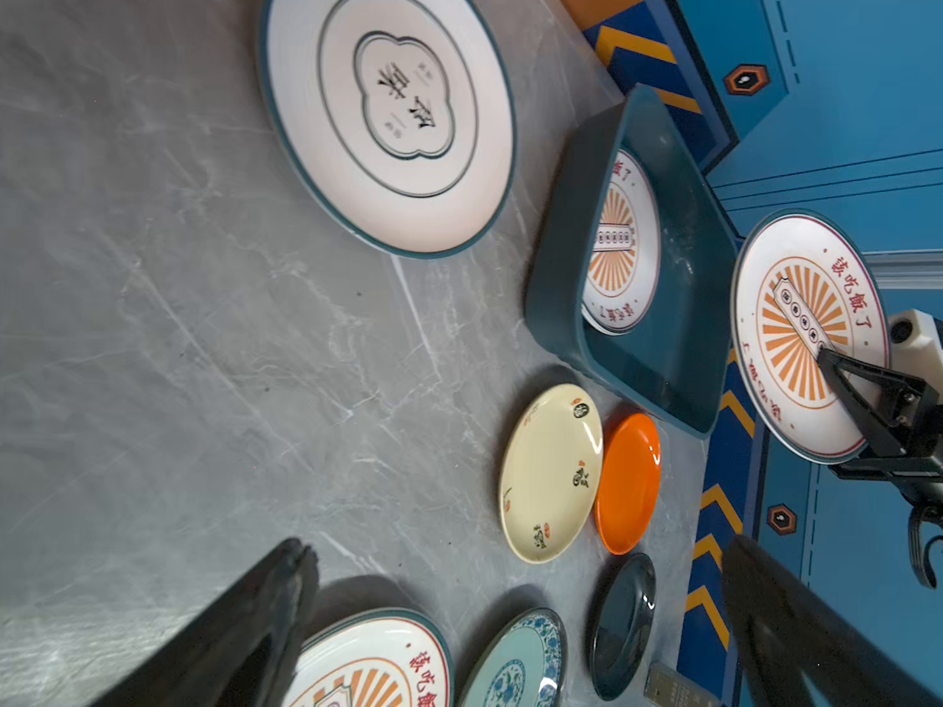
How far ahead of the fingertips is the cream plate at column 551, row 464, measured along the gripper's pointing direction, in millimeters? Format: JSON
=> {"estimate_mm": 252}
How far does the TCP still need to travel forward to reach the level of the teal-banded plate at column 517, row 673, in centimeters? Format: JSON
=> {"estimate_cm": 15.3}
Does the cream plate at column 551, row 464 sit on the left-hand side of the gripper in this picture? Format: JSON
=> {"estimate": false}
